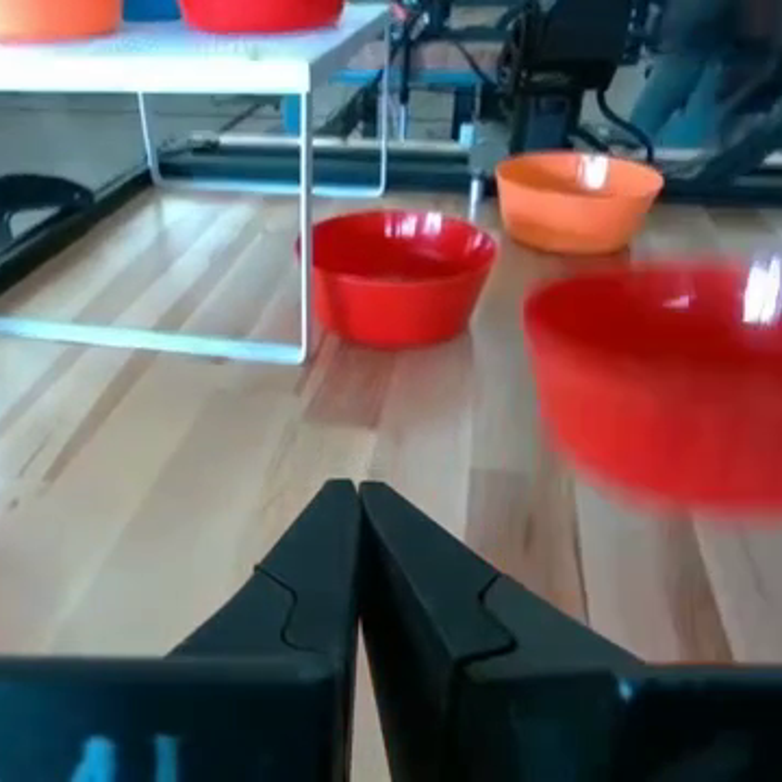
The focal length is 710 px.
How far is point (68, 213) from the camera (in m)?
0.557
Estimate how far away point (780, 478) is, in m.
0.168
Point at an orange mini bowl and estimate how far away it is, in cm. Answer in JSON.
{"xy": [565, 218], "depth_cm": 48.9}
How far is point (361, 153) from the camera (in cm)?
68.4
